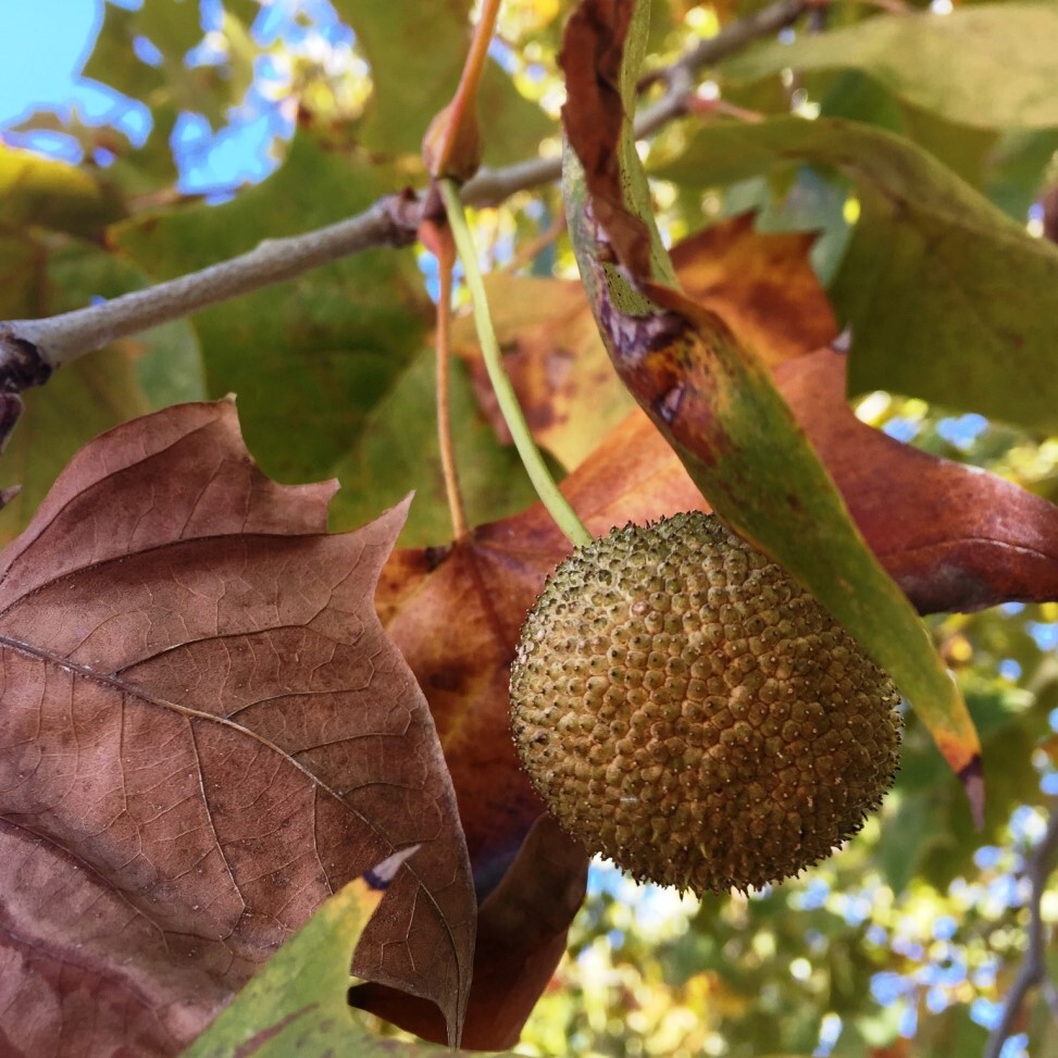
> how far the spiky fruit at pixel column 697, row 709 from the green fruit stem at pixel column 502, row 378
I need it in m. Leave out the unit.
0.036
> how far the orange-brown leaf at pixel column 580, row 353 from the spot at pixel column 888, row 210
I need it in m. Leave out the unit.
0.038
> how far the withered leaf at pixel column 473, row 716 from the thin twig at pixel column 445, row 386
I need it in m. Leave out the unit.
0.033
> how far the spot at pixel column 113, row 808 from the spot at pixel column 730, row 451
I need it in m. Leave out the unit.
0.052
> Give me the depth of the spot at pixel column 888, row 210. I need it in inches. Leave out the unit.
7.4
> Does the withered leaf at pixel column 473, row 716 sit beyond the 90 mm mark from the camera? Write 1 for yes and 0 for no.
1
